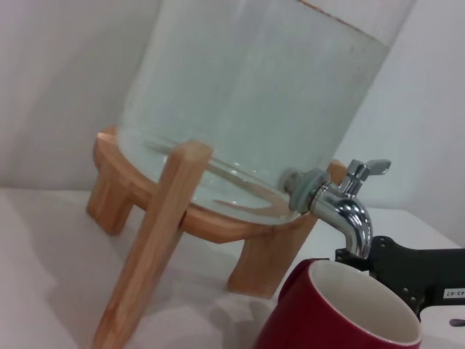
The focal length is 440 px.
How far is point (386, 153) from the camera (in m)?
0.721
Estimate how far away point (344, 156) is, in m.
0.666
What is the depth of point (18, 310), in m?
0.269
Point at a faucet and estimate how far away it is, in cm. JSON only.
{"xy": [341, 207], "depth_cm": 26.5}
